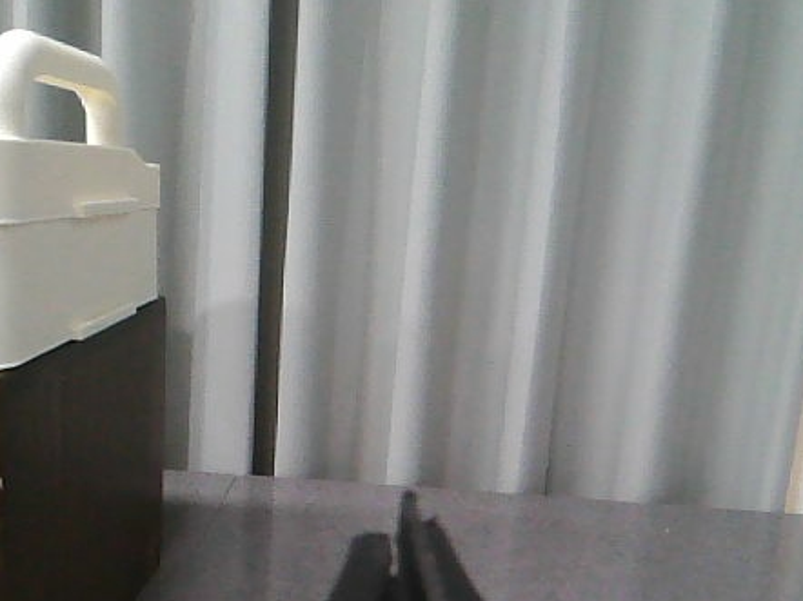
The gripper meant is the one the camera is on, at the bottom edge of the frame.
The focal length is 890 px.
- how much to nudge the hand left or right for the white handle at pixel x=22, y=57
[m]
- Left by 0.175 meters
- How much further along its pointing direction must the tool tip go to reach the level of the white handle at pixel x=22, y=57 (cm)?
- About 34.1 centimeters
